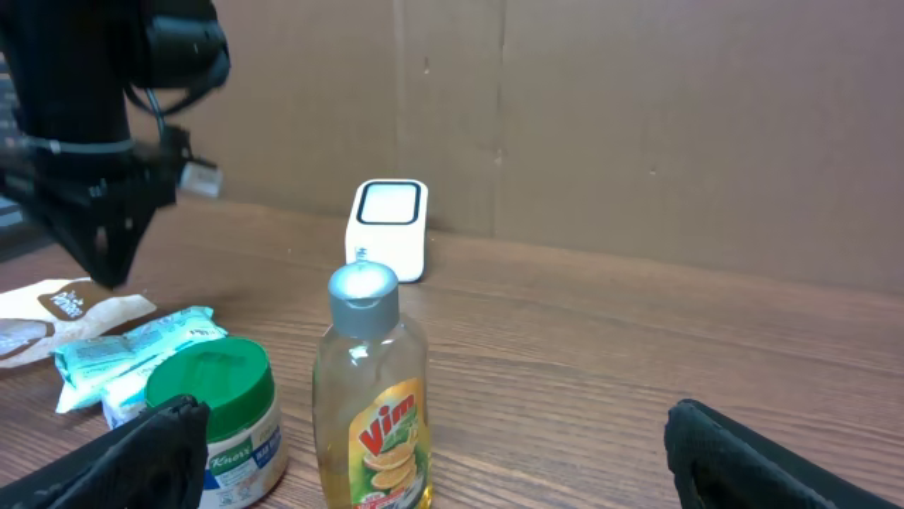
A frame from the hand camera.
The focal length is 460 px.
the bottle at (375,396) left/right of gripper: Left.
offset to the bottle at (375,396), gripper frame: 3.4 cm left; 7.5 cm down; 9.1 cm forward.
